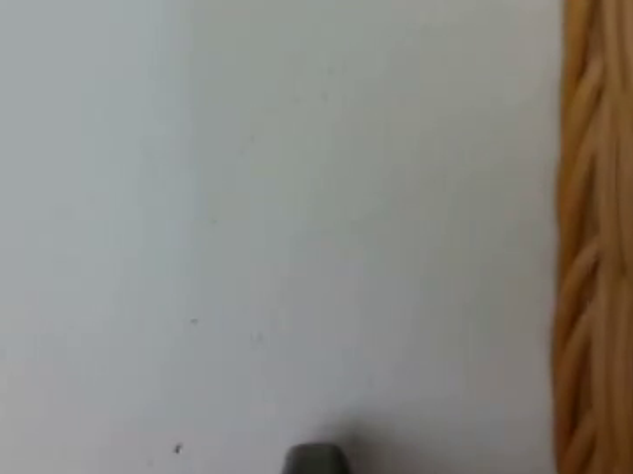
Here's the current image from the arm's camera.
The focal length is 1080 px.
1. How far is the spot at pixel (11,448) from the spot at pixel (321,106)?
1. 3.0 centimeters 2. 5.1 centimeters 3. 8.6 centimeters
2.
2. Tell me the distance from the camera to the spot at pixel (11,448).
1. 11.8 centimeters 2. 2.7 centimeters 3. 24.6 centimeters 4. 5.7 centimeters
1.
3. Where along the depth axis is the spot at pixel (515,108), counting from the camera?
1. 7.4 centimeters 2. 12.7 centimeters
2.
4. depth of the spot at pixel (445,377)
1. 5.5 centimeters 2. 12.6 centimeters 3. 8.4 centimeters 4. 3.7 centimeters
2.
5. Estimate the camera's range to the spot at pixel (406,367).
1. 7.3 centimeters 2. 12.6 centimeters
2.
6. Estimate how far the spot at pixel (406,367) lies from the spot at pixel (445,377) in the physical scene.
0.5 centimeters
